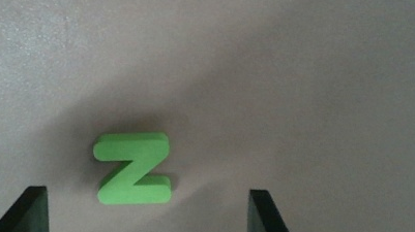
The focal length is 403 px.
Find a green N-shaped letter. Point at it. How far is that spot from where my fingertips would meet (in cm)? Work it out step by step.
Where the fingertips would meet: at (147, 213), depth: about 16.4 cm
Green N-shaped letter: at (134, 167), depth: about 16.9 cm
Forward = object depth - fingertip depth = 16.9 - 16.4 = 0.5 cm
Right of the fingertips: about -0.6 cm
Down from the fingertips: about -1.8 cm
Straight-line distance = sqrt(forward^2 + right^2 + down^2) = sqrt(0.5^2 + (-0.6)^2 + (-1.8)^2) = 2.0 cm
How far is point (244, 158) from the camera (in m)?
0.177
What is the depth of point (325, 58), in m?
0.170
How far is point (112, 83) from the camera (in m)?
0.169
